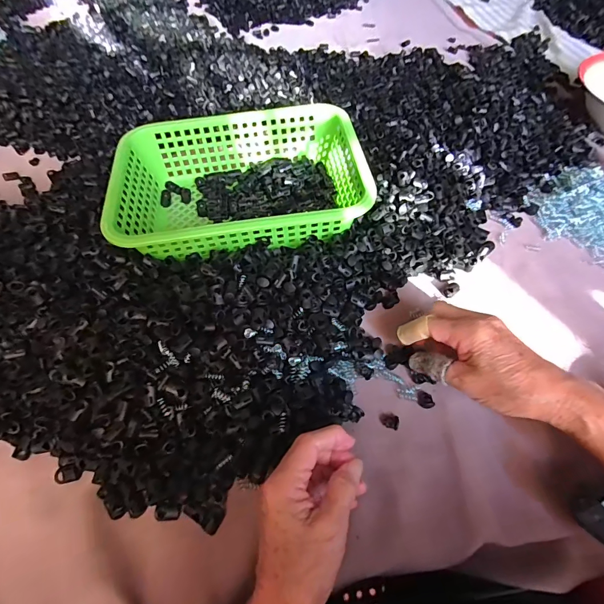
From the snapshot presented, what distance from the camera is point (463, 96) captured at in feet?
2.051

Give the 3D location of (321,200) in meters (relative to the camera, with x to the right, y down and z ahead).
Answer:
(0.025, -0.135, 0.500)

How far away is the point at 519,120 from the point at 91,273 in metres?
0.640

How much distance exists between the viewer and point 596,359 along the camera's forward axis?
1.276 feet

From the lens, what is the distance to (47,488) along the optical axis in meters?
0.324

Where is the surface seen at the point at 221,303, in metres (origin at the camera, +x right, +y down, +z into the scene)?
(-0.079, 0.001, 0.367)

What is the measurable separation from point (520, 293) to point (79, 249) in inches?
20.11

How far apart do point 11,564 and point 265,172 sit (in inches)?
19.34

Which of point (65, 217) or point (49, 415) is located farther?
point (65, 217)

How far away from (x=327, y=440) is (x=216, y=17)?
110.8 centimetres

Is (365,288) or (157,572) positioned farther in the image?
(365,288)

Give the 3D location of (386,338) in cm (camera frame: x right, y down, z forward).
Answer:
(9.1, 3.9, 40.1)

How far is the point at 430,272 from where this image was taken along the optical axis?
45.1cm

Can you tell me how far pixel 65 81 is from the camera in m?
0.627

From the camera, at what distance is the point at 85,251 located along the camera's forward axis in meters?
0.417

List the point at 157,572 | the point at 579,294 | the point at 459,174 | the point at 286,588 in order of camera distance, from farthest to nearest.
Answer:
1. the point at 459,174
2. the point at 579,294
3. the point at 157,572
4. the point at 286,588

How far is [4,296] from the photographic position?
373 millimetres

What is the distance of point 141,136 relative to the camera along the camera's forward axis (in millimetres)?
499

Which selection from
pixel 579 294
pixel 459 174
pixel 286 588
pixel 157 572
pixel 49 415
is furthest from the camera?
pixel 459 174

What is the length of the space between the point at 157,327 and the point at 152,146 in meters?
0.294

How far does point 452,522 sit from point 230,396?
216 mm

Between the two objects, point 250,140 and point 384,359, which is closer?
point 384,359

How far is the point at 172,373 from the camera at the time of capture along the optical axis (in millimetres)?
335
